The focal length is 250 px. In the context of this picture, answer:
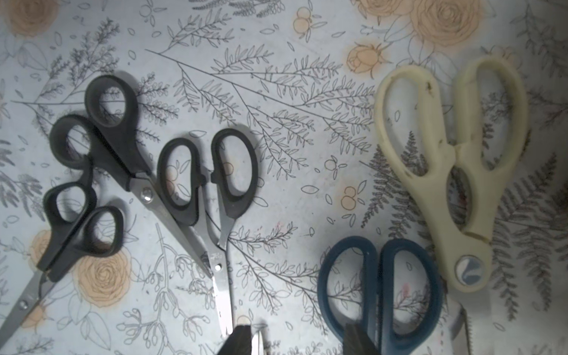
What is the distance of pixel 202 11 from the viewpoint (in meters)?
0.18

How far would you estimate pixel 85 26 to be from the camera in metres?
0.19

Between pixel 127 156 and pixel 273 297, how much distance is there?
124 millimetres

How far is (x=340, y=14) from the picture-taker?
0.17 m

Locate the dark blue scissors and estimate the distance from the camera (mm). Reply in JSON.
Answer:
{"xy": [376, 278], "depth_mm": 139}

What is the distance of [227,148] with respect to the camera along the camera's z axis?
0.17 m

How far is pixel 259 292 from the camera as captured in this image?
15.2cm

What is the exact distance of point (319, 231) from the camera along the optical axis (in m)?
0.15

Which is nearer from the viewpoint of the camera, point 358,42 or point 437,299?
point 437,299

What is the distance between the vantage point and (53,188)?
0.540 feet

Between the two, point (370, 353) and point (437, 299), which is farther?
point (437, 299)

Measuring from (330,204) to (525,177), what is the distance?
0.12 meters

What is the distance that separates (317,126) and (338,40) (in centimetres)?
5.3

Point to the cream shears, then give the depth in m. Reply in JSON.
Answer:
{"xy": [468, 269], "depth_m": 0.128}

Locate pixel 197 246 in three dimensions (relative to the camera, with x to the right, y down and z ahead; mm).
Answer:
(-53, 41, 158)

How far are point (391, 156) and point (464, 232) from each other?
5.7 cm

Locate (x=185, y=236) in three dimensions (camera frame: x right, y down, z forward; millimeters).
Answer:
(-61, 35, 158)

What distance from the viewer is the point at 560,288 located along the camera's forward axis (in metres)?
0.13

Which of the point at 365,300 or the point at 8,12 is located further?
the point at 8,12
